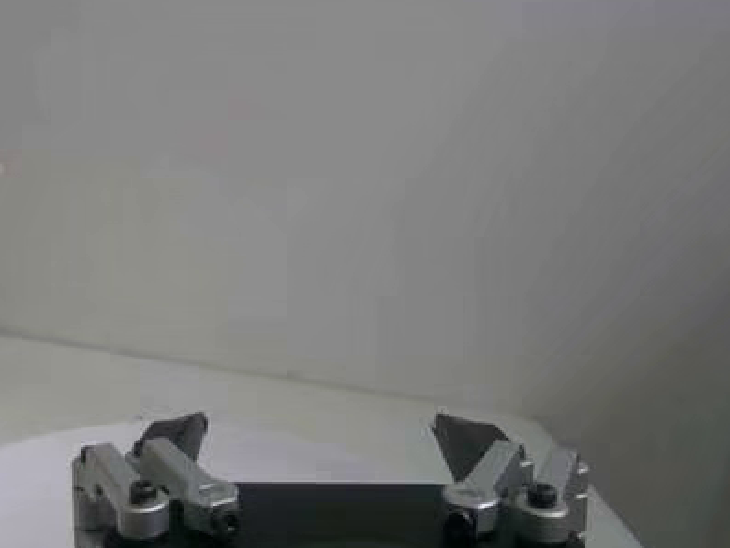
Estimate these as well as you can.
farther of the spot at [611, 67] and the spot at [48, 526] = The spot at [611, 67]
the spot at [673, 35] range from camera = 592 mm
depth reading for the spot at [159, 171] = 596 mm
